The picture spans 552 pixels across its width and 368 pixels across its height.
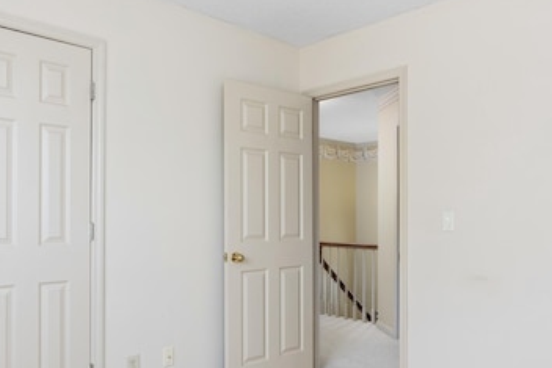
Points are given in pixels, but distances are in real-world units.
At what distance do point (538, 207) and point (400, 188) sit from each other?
0.84 metres

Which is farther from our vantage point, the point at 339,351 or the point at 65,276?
the point at 339,351

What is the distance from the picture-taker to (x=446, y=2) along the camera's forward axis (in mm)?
2913

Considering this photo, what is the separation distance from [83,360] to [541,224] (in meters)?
2.53

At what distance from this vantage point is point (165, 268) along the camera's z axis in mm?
2915

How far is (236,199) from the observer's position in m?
3.13

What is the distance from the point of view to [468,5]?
282 cm

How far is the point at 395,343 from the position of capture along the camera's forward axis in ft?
14.6

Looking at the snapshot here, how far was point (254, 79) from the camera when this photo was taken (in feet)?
11.5

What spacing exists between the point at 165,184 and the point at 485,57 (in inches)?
78.7

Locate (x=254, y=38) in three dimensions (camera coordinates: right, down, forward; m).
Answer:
(-0.15, -1.03, 3.51)

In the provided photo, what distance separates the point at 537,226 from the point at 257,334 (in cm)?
183

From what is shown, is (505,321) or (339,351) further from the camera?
(339,351)

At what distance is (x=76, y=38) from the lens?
263 cm

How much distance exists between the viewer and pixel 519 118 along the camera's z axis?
2576 millimetres

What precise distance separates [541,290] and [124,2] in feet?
9.10

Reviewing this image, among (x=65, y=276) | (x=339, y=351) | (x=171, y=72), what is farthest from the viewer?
(x=339, y=351)

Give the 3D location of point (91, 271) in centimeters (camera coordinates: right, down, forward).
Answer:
(-100, 48, 261)

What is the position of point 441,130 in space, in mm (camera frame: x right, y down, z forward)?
(997, -316, 2896)

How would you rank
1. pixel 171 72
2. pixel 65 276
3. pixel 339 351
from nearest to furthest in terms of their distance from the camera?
pixel 65 276, pixel 171 72, pixel 339 351

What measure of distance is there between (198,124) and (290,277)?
125 cm

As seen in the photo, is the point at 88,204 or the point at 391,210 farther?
the point at 391,210

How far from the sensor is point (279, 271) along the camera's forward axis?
335 cm
